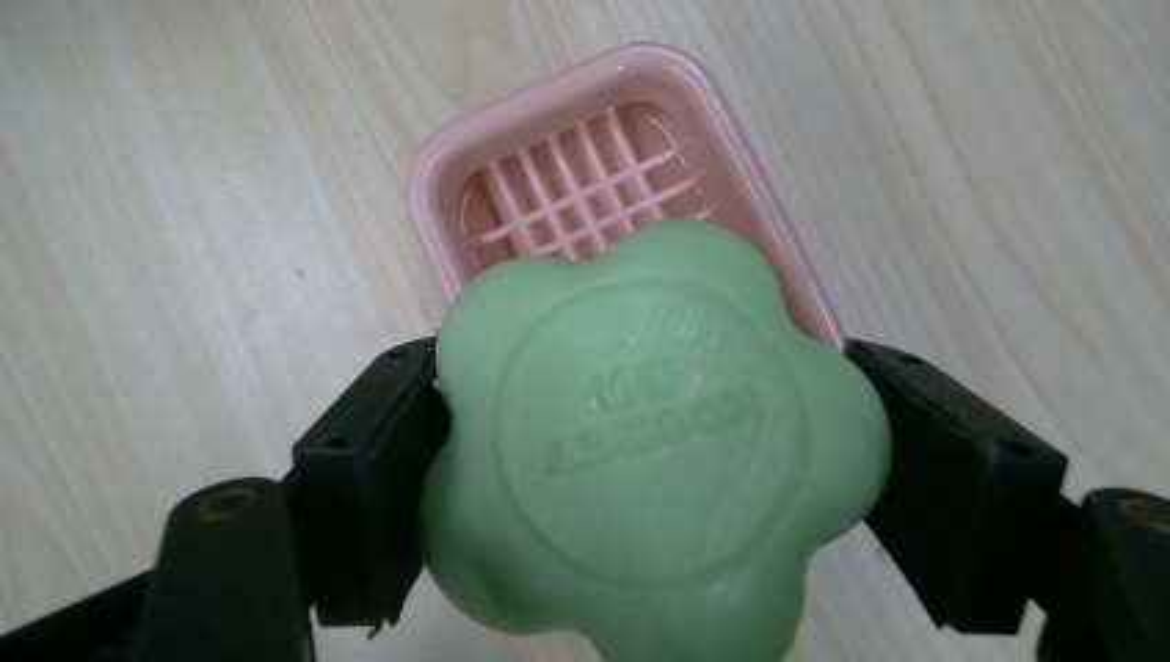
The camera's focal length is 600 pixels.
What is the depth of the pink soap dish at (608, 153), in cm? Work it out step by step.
True size ≈ 8.6 cm
Opposite edges: (418, 153), (776, 199)
Size in pixels = √((776 − 418)² + (199 − 153)²) = 361 px
Distance from the camera = focal length × true size / size in pixels = 600 × 8.6 / 361 = 14.3 cm
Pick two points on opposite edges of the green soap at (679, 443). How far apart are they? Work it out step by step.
True size ≈ 5.5 cm
Opposite edges: (453, 419), (886, 466)
Size in pixels = √((886 − 453)² + (466 − 419)²) = 436 px
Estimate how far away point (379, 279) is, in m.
0.177
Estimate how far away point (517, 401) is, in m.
0.071
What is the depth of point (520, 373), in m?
0.071
